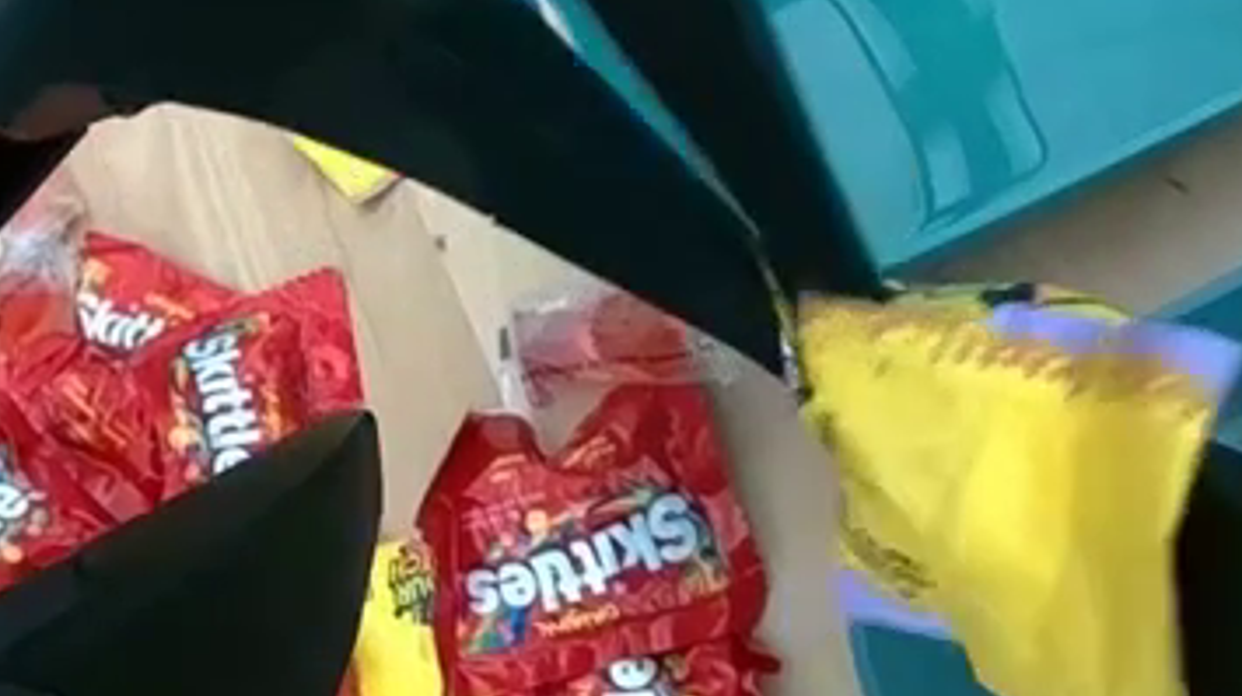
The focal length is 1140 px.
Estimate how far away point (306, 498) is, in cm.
8.6
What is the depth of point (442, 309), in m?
0.317
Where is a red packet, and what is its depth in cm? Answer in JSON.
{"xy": [596, 533], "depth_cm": 25.9}
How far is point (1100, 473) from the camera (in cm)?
8.8
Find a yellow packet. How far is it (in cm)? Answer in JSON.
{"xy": [1016, 421], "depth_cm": 9.4}
